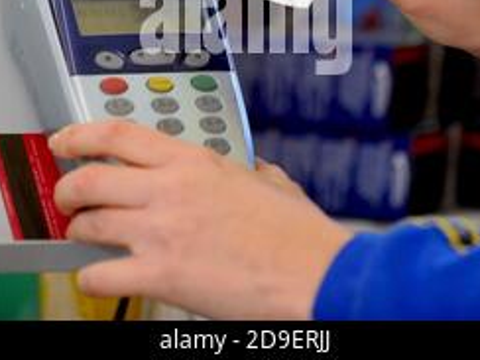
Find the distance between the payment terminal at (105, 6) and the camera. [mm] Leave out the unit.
1031
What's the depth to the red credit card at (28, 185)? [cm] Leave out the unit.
100
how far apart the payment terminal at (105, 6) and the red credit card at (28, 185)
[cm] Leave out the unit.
9
